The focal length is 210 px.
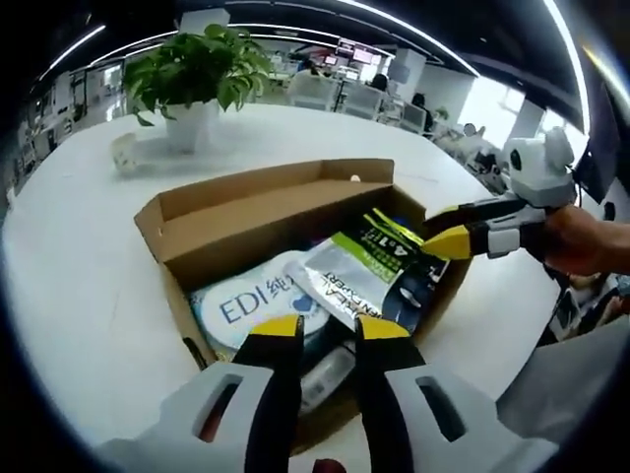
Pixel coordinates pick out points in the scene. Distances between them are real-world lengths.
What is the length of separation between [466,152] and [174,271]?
4.063 meters

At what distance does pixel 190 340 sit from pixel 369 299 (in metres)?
0.136

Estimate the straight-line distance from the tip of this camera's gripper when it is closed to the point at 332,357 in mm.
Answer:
59

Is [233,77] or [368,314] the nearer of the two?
[368,314]

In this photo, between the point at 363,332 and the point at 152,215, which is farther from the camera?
the point at 152,215

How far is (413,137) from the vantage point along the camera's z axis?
100.4 cm

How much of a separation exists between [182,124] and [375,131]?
2.512 ft

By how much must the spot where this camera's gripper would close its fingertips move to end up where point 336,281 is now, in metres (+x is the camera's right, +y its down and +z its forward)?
(0.013, -0.007, 0.045)

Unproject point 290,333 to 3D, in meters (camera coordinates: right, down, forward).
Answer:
(-0.015, 0.048, 0.087)

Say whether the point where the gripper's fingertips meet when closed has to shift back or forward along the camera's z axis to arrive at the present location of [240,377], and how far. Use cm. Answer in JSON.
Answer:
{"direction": "back", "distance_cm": 7.0}

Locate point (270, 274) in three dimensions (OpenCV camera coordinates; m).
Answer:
(-0.044, 0.037, 0.164)

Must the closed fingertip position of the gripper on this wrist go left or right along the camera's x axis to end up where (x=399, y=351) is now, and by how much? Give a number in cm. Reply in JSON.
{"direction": "right", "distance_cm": 3.4}

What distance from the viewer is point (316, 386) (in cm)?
13.0

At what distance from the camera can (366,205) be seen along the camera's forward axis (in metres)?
0.261

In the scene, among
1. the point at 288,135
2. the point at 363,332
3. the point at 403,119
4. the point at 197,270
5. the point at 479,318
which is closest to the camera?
the point at 363,332

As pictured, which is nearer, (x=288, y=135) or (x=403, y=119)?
(x=288, y=135)

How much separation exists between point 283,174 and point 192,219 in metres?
0.166

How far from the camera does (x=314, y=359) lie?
142mm

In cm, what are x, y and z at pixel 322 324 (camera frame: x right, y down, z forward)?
(-0.1, 7.1, 14.4)

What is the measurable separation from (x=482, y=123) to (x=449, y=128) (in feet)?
6.703

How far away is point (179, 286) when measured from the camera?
13.4cm

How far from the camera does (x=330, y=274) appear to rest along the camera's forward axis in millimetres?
174

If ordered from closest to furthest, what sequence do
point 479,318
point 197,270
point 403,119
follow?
point 197,270
point 479,318
point 403,119

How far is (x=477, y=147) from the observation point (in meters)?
2.830

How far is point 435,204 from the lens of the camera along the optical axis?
0.472 metres

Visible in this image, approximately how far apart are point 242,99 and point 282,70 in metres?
5.565

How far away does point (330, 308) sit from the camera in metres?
0.150
